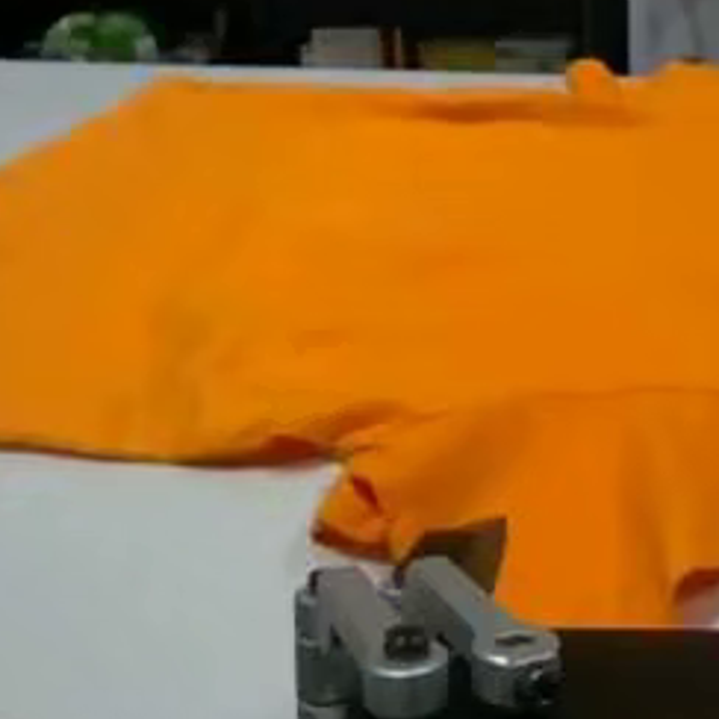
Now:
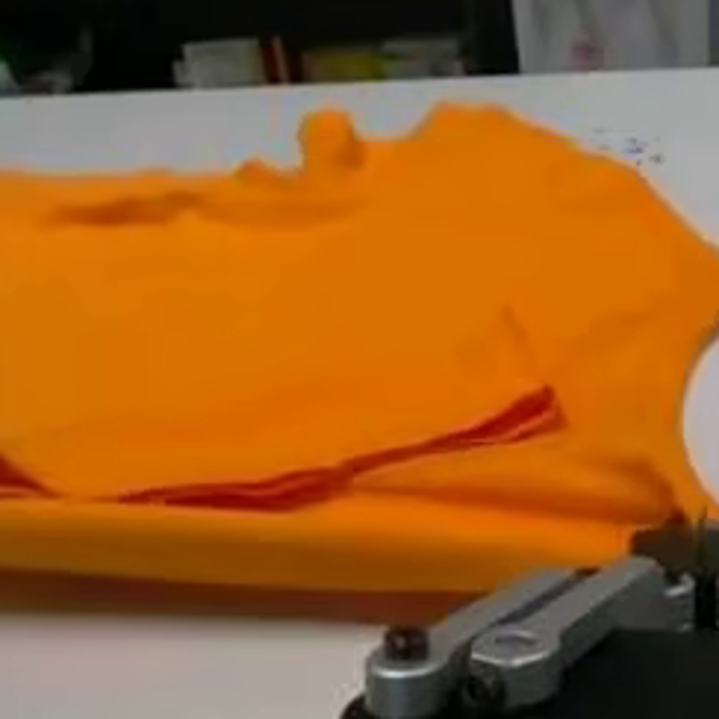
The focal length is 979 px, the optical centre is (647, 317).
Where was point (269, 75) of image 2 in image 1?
[387, 61]
